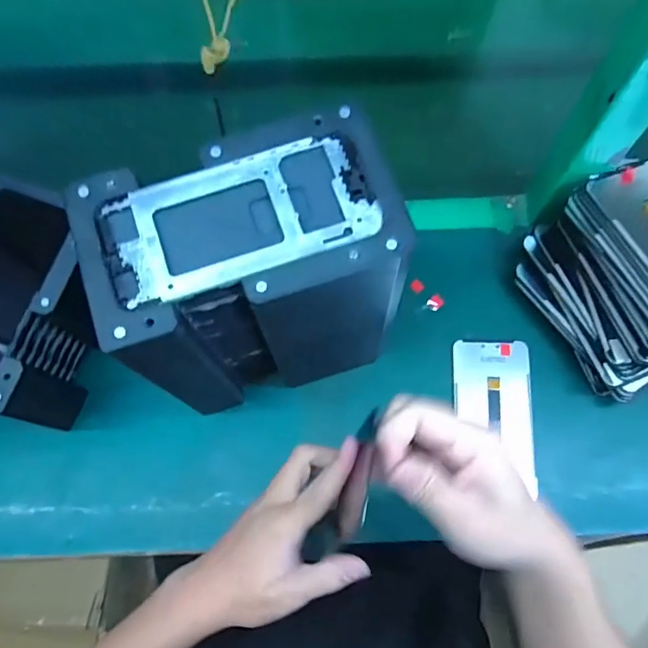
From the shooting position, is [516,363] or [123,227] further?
[516,363]

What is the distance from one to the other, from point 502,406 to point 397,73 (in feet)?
1.972

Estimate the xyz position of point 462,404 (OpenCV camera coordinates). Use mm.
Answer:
(133, 80, 443)

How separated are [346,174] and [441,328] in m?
0.222

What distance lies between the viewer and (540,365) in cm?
45.4

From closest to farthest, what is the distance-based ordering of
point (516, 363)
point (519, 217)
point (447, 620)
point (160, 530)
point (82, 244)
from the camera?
1. point (82, 244)
2. point (447, 620)
3. point (160, 530)
4. point (516, 363)
5. point (519, 217)

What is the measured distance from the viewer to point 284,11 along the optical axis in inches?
29.29

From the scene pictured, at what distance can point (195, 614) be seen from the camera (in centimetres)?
30.6

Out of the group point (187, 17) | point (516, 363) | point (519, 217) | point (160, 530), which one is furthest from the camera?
point (187, 17)

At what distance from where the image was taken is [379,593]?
39.8 cm

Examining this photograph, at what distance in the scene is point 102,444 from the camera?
44.8 centimetres

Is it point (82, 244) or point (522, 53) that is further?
point (522, 53)

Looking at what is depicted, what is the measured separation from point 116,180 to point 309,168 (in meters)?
0.114

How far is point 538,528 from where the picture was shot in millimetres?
264

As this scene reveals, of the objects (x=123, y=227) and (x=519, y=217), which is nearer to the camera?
(x=123, y=227)

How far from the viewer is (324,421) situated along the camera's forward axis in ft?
1.446

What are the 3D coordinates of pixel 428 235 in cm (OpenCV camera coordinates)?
(10.9, -8.5, 50.7)

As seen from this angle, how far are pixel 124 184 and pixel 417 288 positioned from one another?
0.948 ft

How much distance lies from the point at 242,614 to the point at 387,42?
801 mm

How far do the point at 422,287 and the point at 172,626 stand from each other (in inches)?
14.56

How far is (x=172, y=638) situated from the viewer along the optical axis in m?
0.302

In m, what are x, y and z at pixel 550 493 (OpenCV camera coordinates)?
(0.207, 0.156, 0.409)

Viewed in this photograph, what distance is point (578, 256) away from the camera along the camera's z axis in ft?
1.425
